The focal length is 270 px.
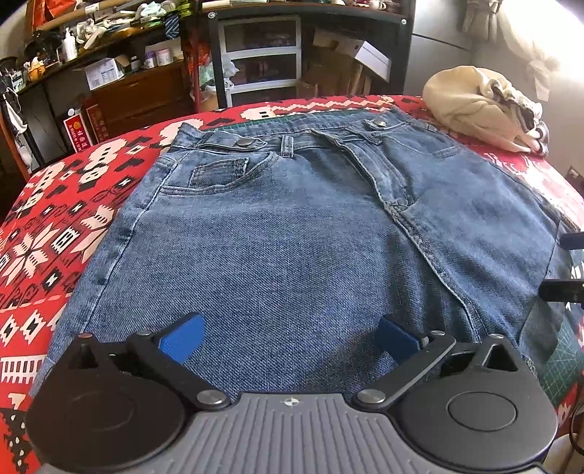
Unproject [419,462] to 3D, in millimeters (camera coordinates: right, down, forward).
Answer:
(25, 41, 37)

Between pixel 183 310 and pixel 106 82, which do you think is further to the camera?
pixel 106 82

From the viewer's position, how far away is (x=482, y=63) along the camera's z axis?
1.01m

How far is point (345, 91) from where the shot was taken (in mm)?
1226

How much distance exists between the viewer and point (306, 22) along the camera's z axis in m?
1.12

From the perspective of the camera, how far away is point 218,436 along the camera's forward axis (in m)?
0.05

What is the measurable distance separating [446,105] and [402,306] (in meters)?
0.37

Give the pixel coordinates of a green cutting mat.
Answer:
[562, 364]

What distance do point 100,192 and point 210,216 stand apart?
0.591 feet

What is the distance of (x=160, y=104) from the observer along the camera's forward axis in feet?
3.63

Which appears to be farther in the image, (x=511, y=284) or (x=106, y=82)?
(x=106, y=82)

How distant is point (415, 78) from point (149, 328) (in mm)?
1634

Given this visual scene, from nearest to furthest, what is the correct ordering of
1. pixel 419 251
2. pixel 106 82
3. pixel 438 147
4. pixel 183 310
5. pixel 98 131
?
pixel 183 310, pixel 419 251, pixel 438 147, pixel 106 82, pixel 98 131

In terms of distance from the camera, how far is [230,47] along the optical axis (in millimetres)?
1150

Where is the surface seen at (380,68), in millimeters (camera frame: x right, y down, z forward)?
(466, -985, 1139)

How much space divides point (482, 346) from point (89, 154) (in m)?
0.53

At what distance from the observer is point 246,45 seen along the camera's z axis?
3.825ft

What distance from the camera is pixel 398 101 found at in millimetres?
443
